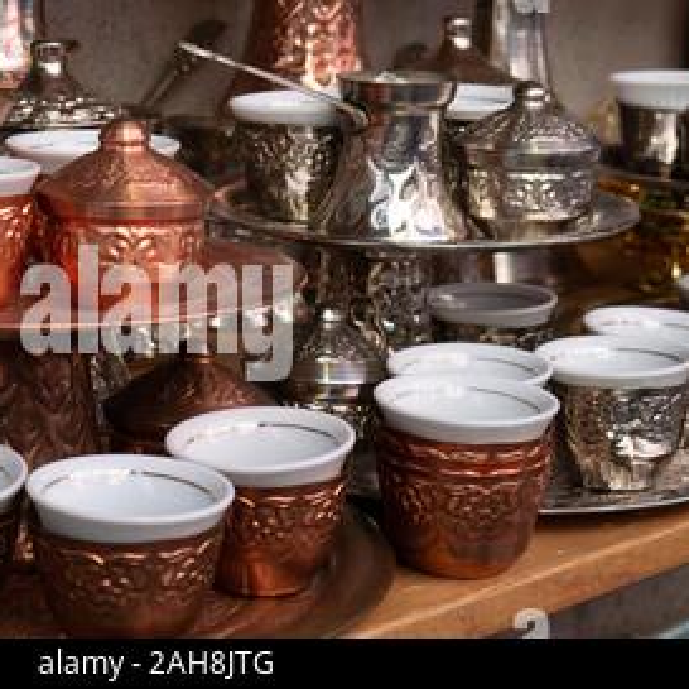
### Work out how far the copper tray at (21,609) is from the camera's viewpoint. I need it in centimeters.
About 78.6 cm.

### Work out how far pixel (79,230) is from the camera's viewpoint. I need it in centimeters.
About 77.1 cm.

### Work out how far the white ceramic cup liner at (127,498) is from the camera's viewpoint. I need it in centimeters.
About 75.9 cm.

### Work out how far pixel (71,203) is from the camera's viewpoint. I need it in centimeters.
About 77.0 cm.

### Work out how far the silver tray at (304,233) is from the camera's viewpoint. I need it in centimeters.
About 89.8 cm.

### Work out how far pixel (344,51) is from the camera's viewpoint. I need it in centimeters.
About 104.9 cm.

